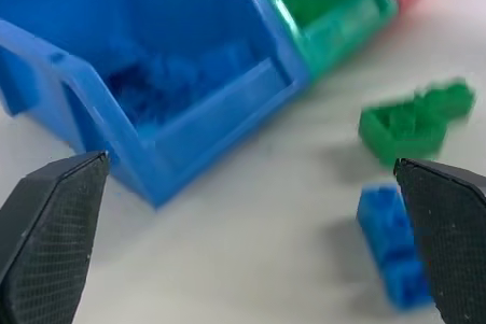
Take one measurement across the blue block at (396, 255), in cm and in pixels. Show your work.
Actual size ~ 5.3 cm
Opposite edges: (372, 187), (414, 306)
Apparent size = sqrt((414 - 372)**2 + (306 - 187)**2) = 126 px
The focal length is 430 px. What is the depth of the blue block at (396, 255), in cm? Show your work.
Depth = focal length * actual size / apparent size = 430 * 5.3 / 126 = 18.1 cm
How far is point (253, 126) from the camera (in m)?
0.222
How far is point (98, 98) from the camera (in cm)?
17.9
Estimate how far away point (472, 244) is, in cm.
7.2
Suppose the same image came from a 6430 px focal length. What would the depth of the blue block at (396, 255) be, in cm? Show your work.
Depth = focal length * actual size / apparent size = 6430 * 5.3 / 126 = 270.5 cm
